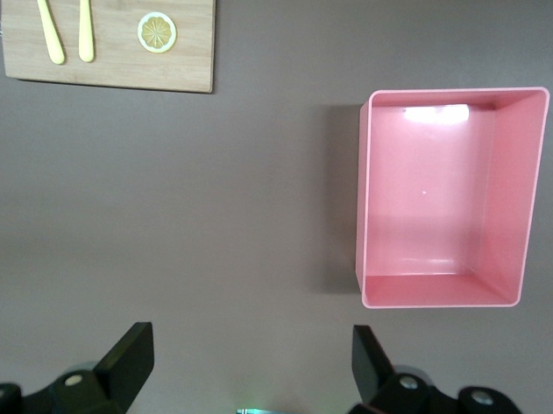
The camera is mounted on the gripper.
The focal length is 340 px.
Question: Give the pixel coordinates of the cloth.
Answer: not in view

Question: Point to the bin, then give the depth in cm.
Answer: (x=514, y=198), 51.6 cm

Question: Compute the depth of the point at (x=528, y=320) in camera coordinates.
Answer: ~62.4 cm

